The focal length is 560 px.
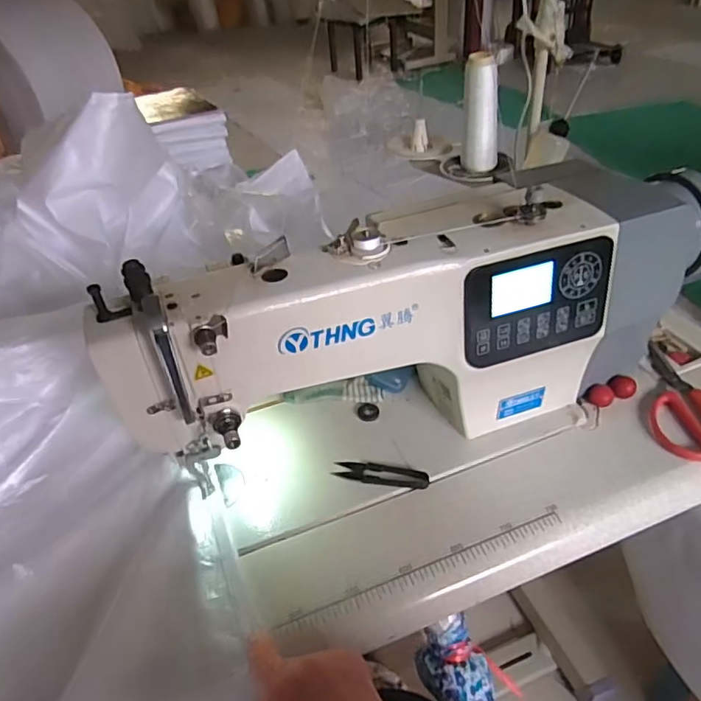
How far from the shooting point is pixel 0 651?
442 millimetres

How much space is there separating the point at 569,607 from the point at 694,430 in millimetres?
727

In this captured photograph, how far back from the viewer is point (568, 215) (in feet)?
1.696

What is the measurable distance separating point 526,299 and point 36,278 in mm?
744

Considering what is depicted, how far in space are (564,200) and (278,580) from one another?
0.442m

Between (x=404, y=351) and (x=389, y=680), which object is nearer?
(x=404, y=351)

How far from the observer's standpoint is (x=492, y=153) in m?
0.913

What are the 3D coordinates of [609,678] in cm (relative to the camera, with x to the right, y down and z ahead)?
(49.1, 62.2, 105.8)

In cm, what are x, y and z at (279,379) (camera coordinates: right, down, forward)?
(-6.1, 2.5, 48.1)

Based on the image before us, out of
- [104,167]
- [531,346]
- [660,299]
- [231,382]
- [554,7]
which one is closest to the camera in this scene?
[231,382]

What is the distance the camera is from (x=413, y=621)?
486 millimetres

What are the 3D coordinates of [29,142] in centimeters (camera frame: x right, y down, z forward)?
(-53.9, -34.9, 94.6)

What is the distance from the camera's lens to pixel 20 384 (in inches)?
21.69

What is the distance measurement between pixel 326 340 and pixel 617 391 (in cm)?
37.5

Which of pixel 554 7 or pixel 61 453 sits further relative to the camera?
pixel 554 7

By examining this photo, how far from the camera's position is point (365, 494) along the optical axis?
22.05 inches

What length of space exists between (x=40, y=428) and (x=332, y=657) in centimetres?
36.5

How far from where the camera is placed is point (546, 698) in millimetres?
1079

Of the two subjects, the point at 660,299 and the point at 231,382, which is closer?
the point at 231,382

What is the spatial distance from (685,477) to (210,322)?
48.9 cm

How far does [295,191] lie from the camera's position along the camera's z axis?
2.040 m

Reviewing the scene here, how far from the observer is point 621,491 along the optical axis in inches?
21.72

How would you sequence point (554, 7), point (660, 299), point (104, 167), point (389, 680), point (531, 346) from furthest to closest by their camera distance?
point (389, 680), point (104, 167), point (554, 7), point (660, 299), point (531, 346)
